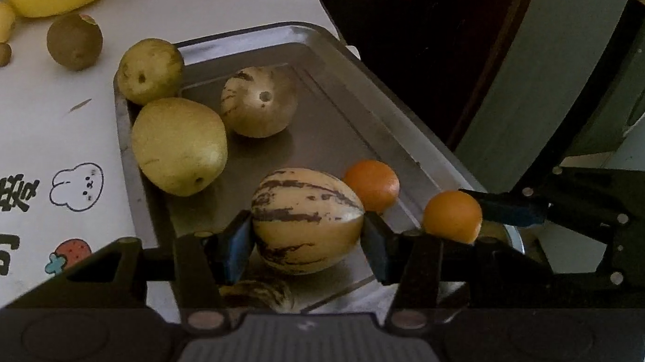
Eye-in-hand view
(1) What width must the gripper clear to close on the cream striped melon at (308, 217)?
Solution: 48mm
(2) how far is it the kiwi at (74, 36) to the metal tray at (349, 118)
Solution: 249mm
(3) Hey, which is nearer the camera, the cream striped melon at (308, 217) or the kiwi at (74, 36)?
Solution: the cream striped melon
